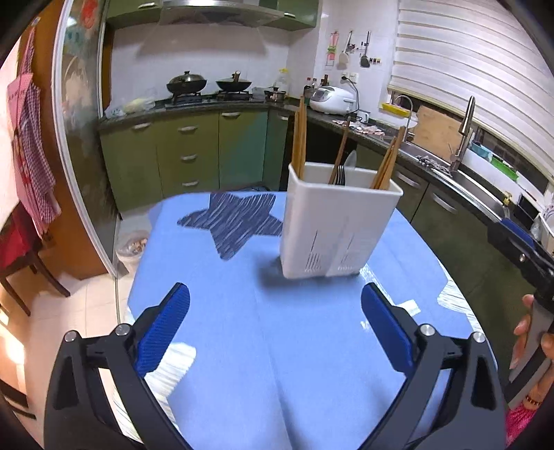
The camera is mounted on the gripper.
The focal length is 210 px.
Prompt: In this picture, how far from the camera is the white plastic utensil holder at (337,228)?
Options: 259 millimetres | 402 millimetres | 167 millimetres
Response: 259 millimetres

Prompt: Guess how far the blue-covered worktop at (262,345) is from the lens.
Options: 112 millimetres | 231 millimetres | 476 millimetres
Response: 231 millimetres

Prompt: The fork at (341,175) — depth?
Options: 269 millimetres | 420 millimetres | 172 millimetres
Response: 269 millimetres

